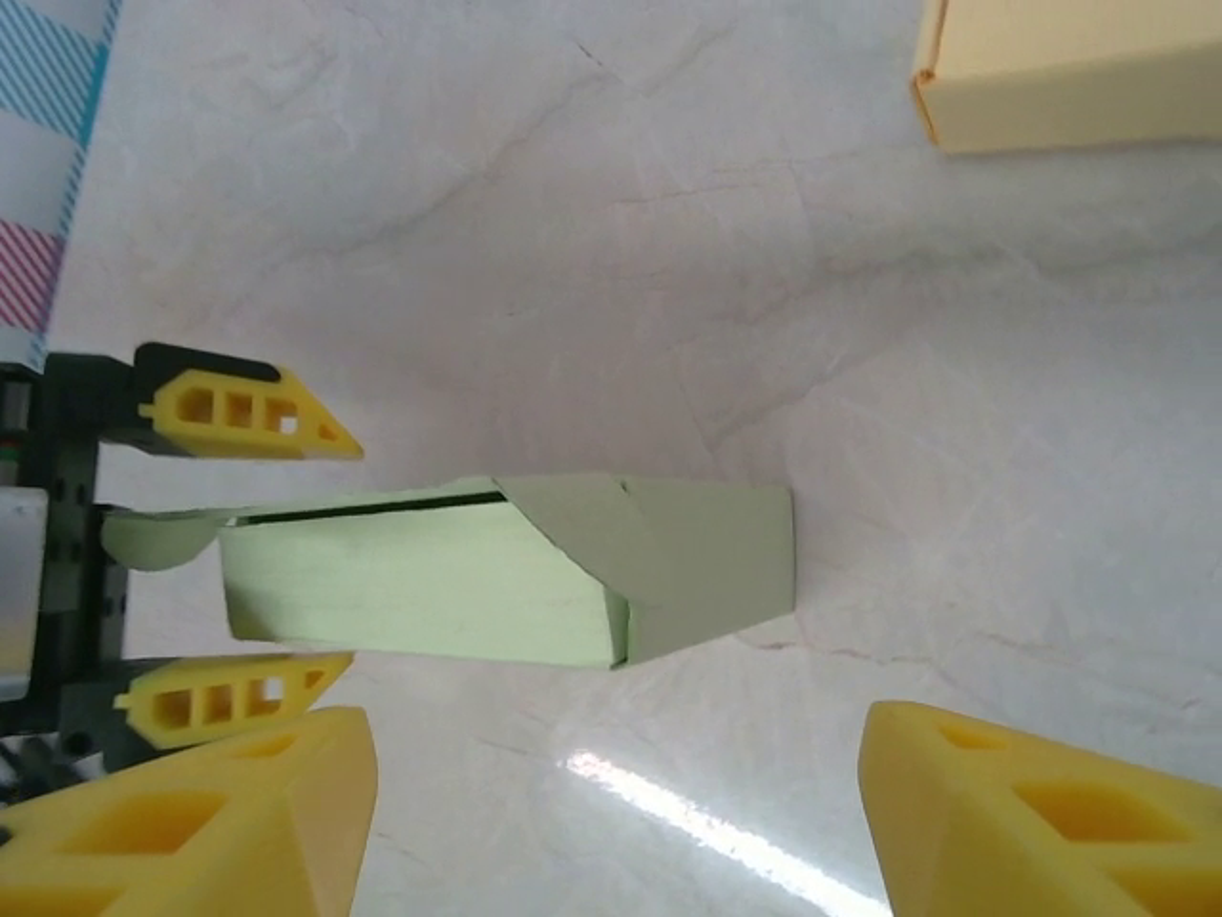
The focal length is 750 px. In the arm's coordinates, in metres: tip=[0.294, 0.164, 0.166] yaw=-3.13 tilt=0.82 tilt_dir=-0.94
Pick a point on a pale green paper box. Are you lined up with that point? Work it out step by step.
Pale green paper box: pixel (516, 572)
Where the gripper would land if it went straight down: (890, 657)
Offset right in the picture: about -0.058 m
Offset up in the picture: about 0.025 m
Picture right, in the arm's axes = (cos(yaw), sin(yaw)) = (cos(-3.13), sin(-3.13)) = (-1.000, -0.012)
Picture up, in the arm's axes = (-sin(yaw), cos(yaw)) = (0.012, -1.000)
Move = offset right * picture right + offset up * picture up = -0.058 * (-1.000, -0.012) + 0.025 * (0.012, -1.000) = (0.058, -0.024) m
New position = tip + move = (0.294, 0.164) + (0.058, -0.024) = (0.352, 0.140) m
Length of the move = sqrt(0.058^2 + (-0.024)^2) = 0.063 m
Lined up (within 0.02 m)? 0.063 >= 0.02, so no
